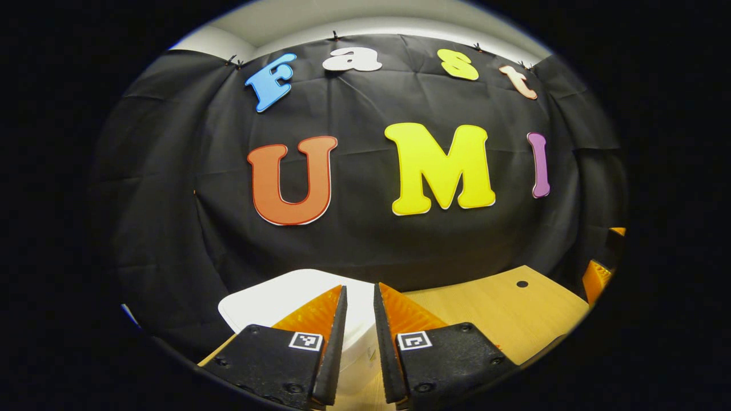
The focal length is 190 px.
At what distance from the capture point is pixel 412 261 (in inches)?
20.02

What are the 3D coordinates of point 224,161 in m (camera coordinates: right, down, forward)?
(-0.484, -0.188, 0.477)

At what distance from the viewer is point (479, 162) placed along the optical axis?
1.485ft

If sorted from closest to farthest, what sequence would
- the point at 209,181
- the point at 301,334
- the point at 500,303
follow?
1. the point at 301,334
2. the point at 500,303
3. the point at 209,181

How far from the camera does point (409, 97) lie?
0.465 meters

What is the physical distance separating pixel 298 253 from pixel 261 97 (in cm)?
66.9

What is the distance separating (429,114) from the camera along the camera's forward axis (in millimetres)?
462

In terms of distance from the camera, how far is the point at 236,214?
498 mm

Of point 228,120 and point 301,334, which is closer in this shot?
point 301,334

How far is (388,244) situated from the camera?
19.71 inches

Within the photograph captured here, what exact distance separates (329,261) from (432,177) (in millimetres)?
399

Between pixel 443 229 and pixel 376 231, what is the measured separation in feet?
0.635

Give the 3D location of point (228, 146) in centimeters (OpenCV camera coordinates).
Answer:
(-47.9, -24.9, 47.9)

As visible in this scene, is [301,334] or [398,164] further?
[398,164]

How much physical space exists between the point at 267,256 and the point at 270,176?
0.965 feet

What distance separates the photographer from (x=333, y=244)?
0.510 meters

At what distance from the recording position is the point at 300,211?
50.1 centimetres

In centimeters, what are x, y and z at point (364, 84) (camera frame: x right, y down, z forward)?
(0.1, -47.3, 47.6)

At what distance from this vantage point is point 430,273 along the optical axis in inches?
20.53

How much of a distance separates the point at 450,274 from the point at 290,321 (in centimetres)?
58.5

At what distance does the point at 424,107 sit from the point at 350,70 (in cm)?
31.4

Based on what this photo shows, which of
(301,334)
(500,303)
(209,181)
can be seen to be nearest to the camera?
(301,334)

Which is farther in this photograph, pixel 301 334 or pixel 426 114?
pixel 426 114
